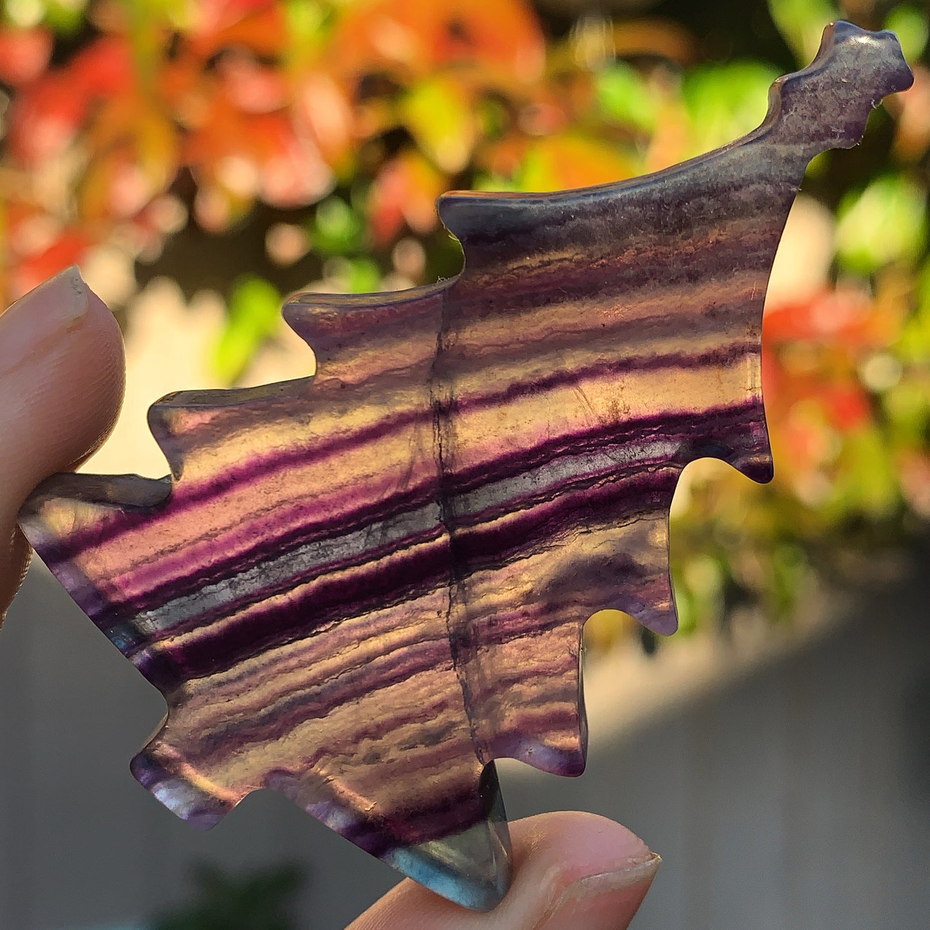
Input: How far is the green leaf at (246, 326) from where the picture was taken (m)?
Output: Roughly 0.600 meters.
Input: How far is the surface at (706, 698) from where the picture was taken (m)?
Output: Roughly 0.646 meters.
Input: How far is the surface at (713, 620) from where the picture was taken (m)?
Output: Roughly 0.646 meters.
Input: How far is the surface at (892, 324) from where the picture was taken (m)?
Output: Roughly 0.606 meters.
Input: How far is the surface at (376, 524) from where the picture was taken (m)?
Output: Roughly 0.332 meters.
